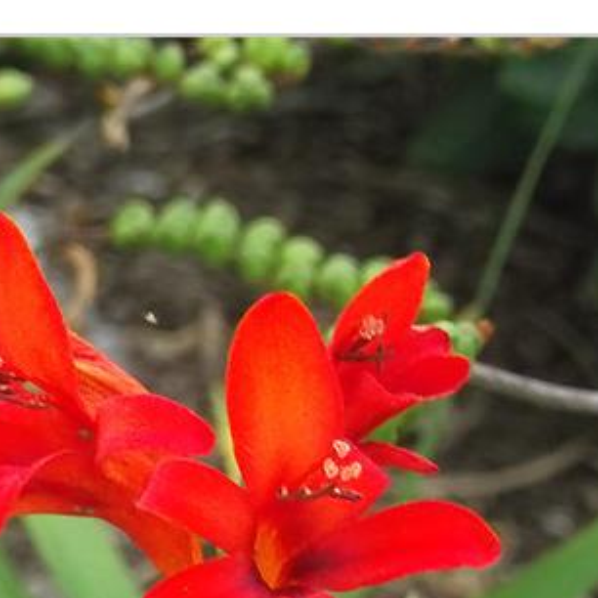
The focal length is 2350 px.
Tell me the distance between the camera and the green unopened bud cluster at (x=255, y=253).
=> about 0.49 meters
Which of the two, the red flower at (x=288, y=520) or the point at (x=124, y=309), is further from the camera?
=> the point at (x=124, y=309)
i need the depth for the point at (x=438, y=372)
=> about 0.44 meters
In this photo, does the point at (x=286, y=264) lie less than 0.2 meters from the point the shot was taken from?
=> no
